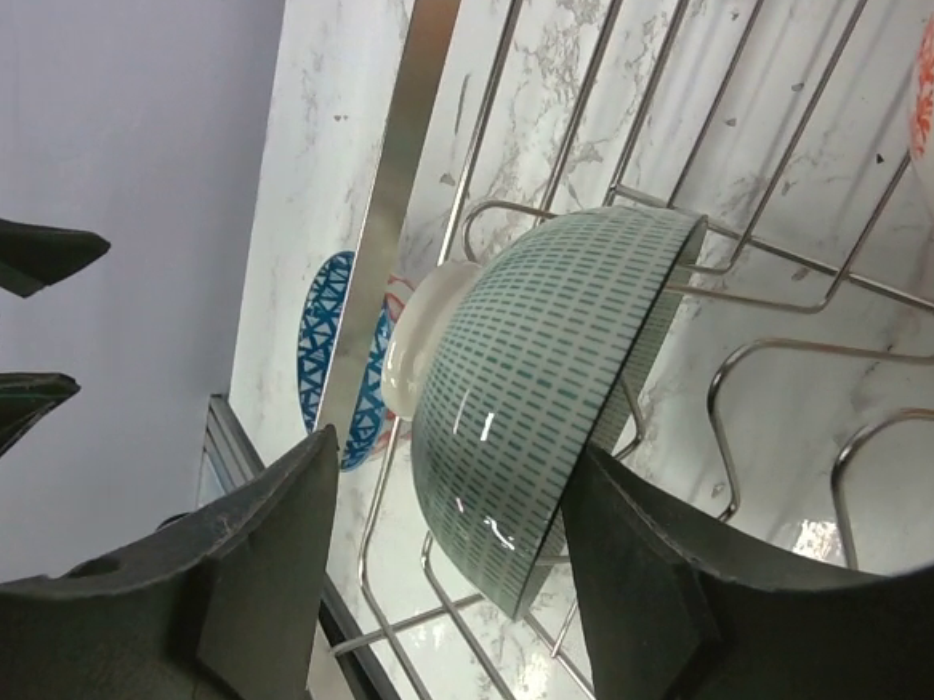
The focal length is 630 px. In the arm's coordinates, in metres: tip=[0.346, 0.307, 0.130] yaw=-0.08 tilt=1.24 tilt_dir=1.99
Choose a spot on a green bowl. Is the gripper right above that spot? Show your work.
Green bowl: pixel (531, 364)
Where the gripper would land: (447, 446)
Gap right in the picture ≈ 0.034 m
Gap up in the picture ≈ 0.016 m
Picture right, in the arm's axes = (cos(yaw), sin(yaw)) = (cos(-0.08), sin(-0.08)) = (0.997, -0.080)
Picture up, in the arm's axes = (-sin(yaw), cos(yaw)) = (0.080, 0.997)
Move = gap right · picture right + gap up · picture up = 0.034 · (0.997, -0.080) + 0.016 · (0.080, 0.997) = (0.035, 0.013) m
Goal = tip + move = (0.346, 0.307) + (0.035, 0.013) = (0.381, 0.320) m
Length of the move = √(0.035² + 0.013²) = 0.037 m
Lined up (within 0.02 m)? 0.037 ≥ 0.02, so no
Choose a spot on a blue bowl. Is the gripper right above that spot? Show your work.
Blue bowl: pixel (324, 301)
Where the gripper would land: (447, 446)
Gap right in the picture ≈ -0.224 m
Gap up in the picture ≈ 0.080 m
Picture right, in the arm's axes = (cos(yaw), sin(yaw)) = (cos(-0.08), sin(-0.08)) = (0.997, -0.080)
Picture up, in the arm's axes = (-sin(yaw), cos(yaw)) = (0.080, 0.997)
Move = gap right · picture right + gap up · picture up = -0.224 · (0.997, -0.080) + 0.080 · (0.080, 0.997) = (-0.217, 0.098) m
Goal = tip + move = (0.346, 0.307) + (-0.217, 0.098) = (0.129, 0.405) m
Length of the move = √((-0.217)² + 0.098²) = 0.238 m
Lined up (within 0.02 m)? 0.238 ≥ 0.02, so no
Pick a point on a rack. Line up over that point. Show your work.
Rack: pixel (731, 244)
Where the gripper would land: (447, 446)
Gap right in the picture ≈ 0.010 m
Gap up in the picture ≈ 0.067 m
Picture right, in the arm's axes = (cos(yaw), sin(yaw)) = (cos(-0.08), sin(-0.08)) = (0.997, -0.080)
Picture up, in the arm's axes = (-sin(yaw), cos(yaw)) = (0.080, 0.997)
Move = gap right · picture right + gap up · picture up = 0.010 · (0.997, -0.080) + 0.067 · (0.080, 0.997) = (0.015, 0.066) m
Goal = tip + move = (0.346, 0.307) + (0.015, 0.066) = (0.361, 0.373) m
Length of the move = √(0.015² + 0.066²) = 0.068 m
Lined up before the move (within 0.02 m)? 0.068 ≥ 0.02, so no
